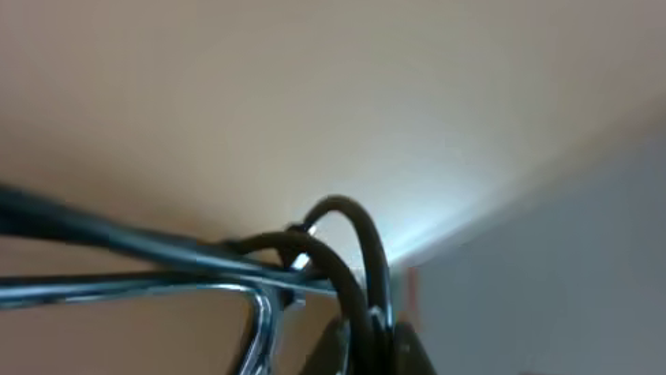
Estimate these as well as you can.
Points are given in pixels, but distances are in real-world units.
So how far is the spot at pixel <647, 359> from the spot at pixel <354, 192>?

88.5 centimetres

checking depth order, the spot at pixel <647, 359> or the spot at pixel <354, 192> nearer the camera?

The spot at pixel <354, 192>

Depth reading at the spot at pixel <513, 59>?

41.3 centimetres

Report the depth value at the spot at pixel <341, 172>.

59.6 centimetres

